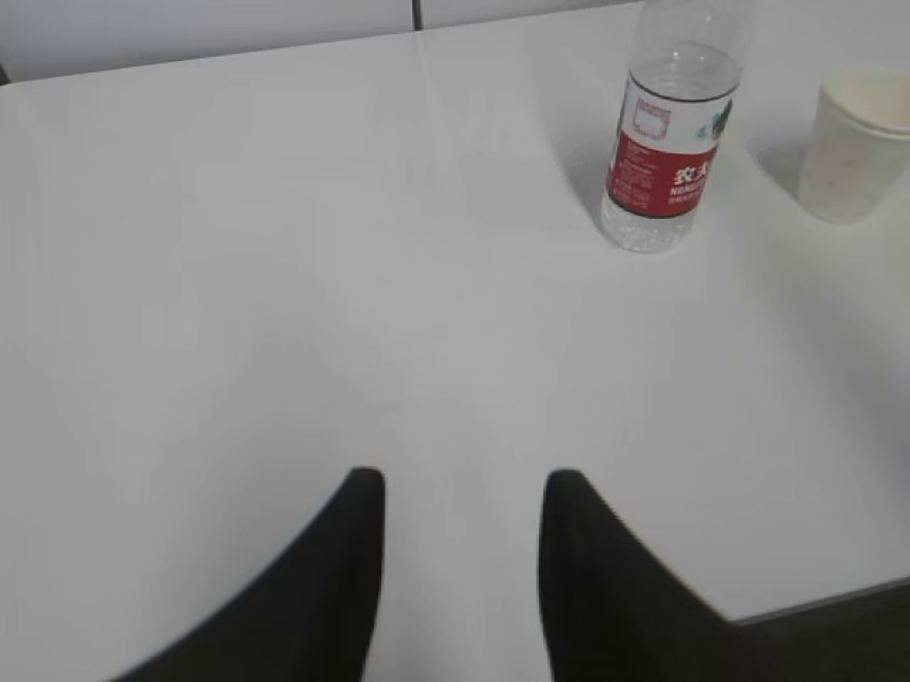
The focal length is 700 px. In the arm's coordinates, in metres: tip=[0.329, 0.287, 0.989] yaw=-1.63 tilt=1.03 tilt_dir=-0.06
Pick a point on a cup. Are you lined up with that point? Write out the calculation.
Cup: at (858, 157)
Spot straight below the gripper: below the image
Offset right in the image ≈ 0.249 m
Offset up in the image ≈ 0.314 m
Image right, in the arm's axes = (cos(yaw), sin(yaw)) = (cos(-1.63), sin(-1.63)) = (-0.059, -0.998)
Image up, in the arm's axes = (-sin(yaw), cos(yaw)) = (0.998, -0.059)
Move = offset right · image right + offset up · image up = 0.249 · (-0.059, -0.998) + 0.314 · (0.998, -0.059) = (0.299, -0.267) m
Goal = tip + move = (0.329, 0.287) + (0.299, -0.267) = (0.628, 0.020) m
Length of the move = √(0.299² + (-0.267)²) = 0.401 m
Lined up (within 0.02 m)? 0.401 ≥ 0.02, so no
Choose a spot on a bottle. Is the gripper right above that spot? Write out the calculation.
Bottle: at (690, 50)
Spot straight below the gripper: below the image
Offset right in the image ≈ 0.118 m
Offset up in the image ≈ 0.298 m
Image right, in the arm's axes = (cos(yaw), sin(yaw)) = (cos(-1.63), sin(-1.63)) = (-0.059, -0.998)
Image up, in the arm's axes = (-sin(yaw), cos(yaw)) = (0.998, -0.059)
Move = offset right · image right + offset up · image up = 0.118 · (-0.059, -0.998) + 0.298 · (0.998, -0.059) = (0.290, -0.135) m
Goal = tip + move = (0.329, 0.287) + (0.290, -0.135) = (0.619, 0.152) m
Length of the move = √(0.290² + (-0.135)²) = 0.320 m
Lined up (within 0.02 m)? 0.320 ≥ 0.02, so no
